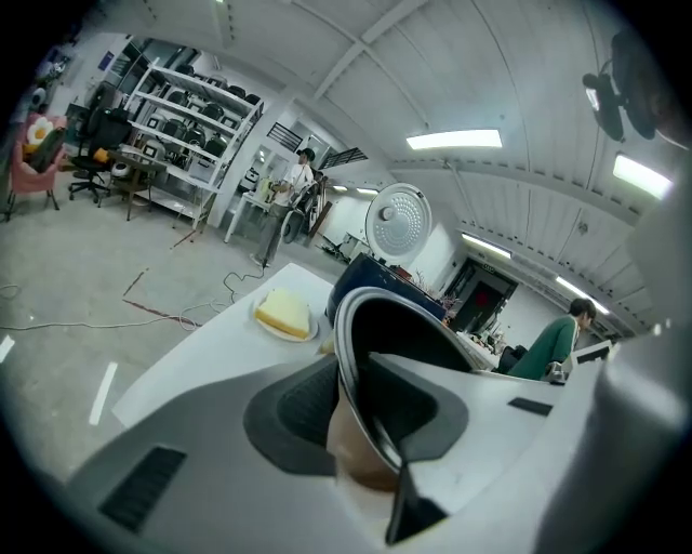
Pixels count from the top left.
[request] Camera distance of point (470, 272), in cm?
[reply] Roughly 452.1 cm.
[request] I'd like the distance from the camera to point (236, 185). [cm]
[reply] Roughly 214.2 cm from the viewpoint.
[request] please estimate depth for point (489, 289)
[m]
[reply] Approximately 4.137 m.
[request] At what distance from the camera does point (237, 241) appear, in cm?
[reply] Estimated at 232.6 cm.
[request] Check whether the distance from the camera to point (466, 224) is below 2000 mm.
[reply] no
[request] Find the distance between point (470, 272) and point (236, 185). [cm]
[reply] Around 632.4 cm, point to point.
